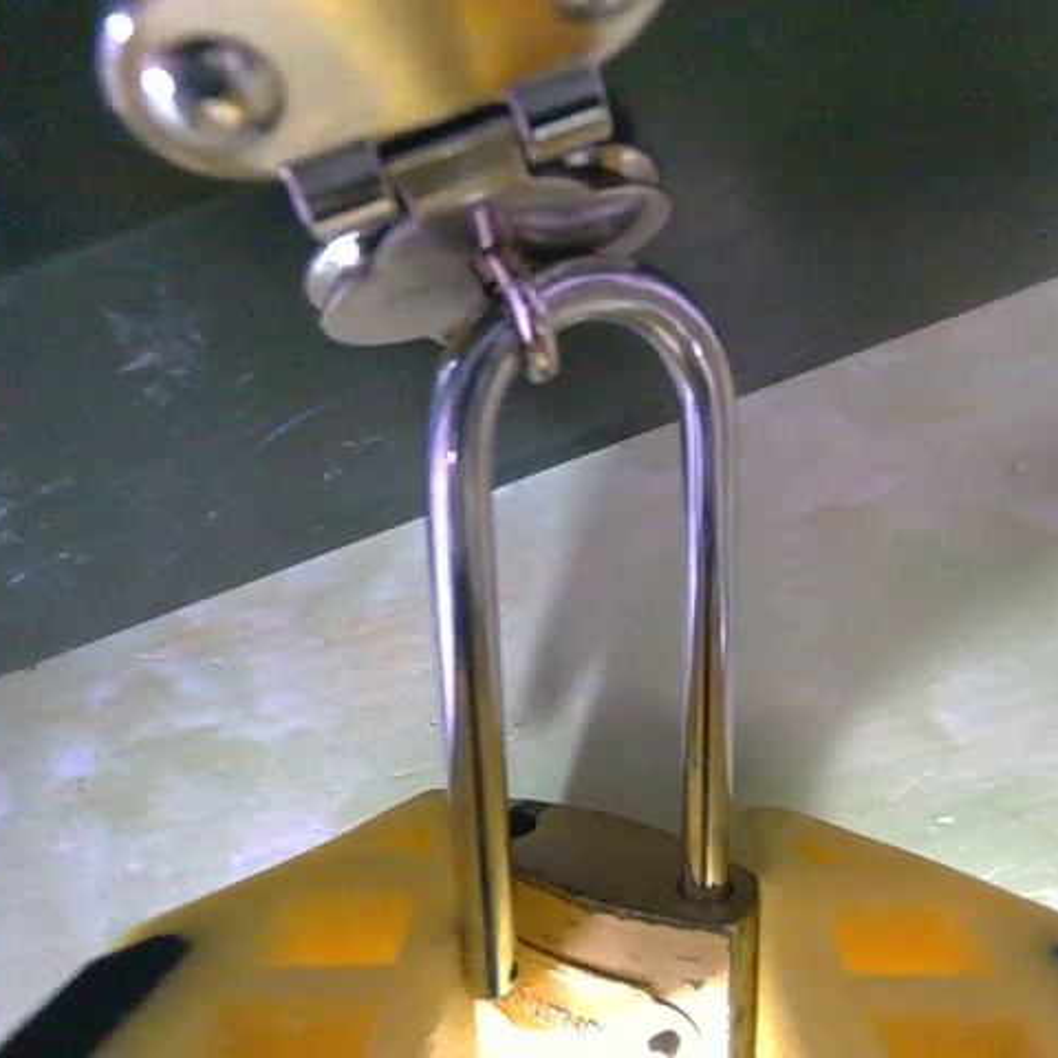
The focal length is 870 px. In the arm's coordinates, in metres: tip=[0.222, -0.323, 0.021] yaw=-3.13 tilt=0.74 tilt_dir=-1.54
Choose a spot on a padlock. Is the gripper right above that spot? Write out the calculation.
Padlock: at (616, 944)
Spot straight below the gripper: (616, 799)
Gap right in the image ≈ 0.001 m
Gap up in the image ≈ -0.011 m
Image right, in the arm's axes = (cos(yaw), sin(yaw)) = (cos(-3.13), sin(-3.13)) = (-1.000, -0.012)
Image up, in the arm's axes = (-sin(yaw), cos(yaw)) = (0.012, -1.000)
Move = gap right * image right + gap up * image up = 0.001 * (-1.000, -0.012) + (-0.011) * (0.012, -1.000) = (-0.001, 0.011) m
New position = tip + move = (0.222, -0.323) + (-0.001, 0.011) = (0.221, -0.312) m
Distance to move = sqrt((-0.001)^2 + 0.011^2) = 0.011 m
Lined up (within 0.02 m)? 0.011 < 0.02, so yes
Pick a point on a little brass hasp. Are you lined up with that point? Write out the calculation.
Little brass hasp: at (373, 87)
Spot straight below the gripper: (616, 799)
Gap right in the image ≈ -0.013 m
Gap up in the image ≈ 0.042 m
Image right, in the arm's axes = (cos(yaw), sin(yaw)) = (cos(-3.13), sin(-3.13)) = (-1.000, -0.012)
Image up, in the arm's axes = (-sin(yaw), cos(yaw)) = (0.012, -1.000)
Move = gap right * image right + gap up * image up = -0.013 * (-1.000, -0.012) + 0.042 * (0.012, -1.000) = (0.014, -0.042) m
New position = tip + move = (0.222, -0.323) + (0.014, -0.042) = (0.236, -0.365) m
Distance to move = sqrt(0.014^2 + (-0.042)^2) = 0.044 m
Lined up (within 0.02 m)? 0.044 >= 0.02, so no
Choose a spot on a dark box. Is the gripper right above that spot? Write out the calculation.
Dark box: at (100, 441)
Spot straight below the gripper: (616, 799)
Gap right in the image ≈ -0.045 m
Gap up in the image ≈ 0.032 m
Image right, in the arm's axes = (cos(yaw), sin(yaw)) = (cos(-3.13), sin(-3.13)) = (-1.000, -0.012)
Image up, in the arm's axes = (-sin(yaw), cos(yaw)) = (0.012, -1.000)
Move = gap right * image right + gap up * image up = -0.045 * (-1.000, -0.012) + 0.032 * (0.012, -1.000) = (0.045, -0.031) m
New position = tip + move = (0.222, -0.323) + (0.045, -0.031) = (0.267, -0.354) m
Distance to move = sqrt(0.045^2 + (-0.031)^2) = 0.055 m
Lined up (within 0.02 m)? 0.055 >= 0.02, so no
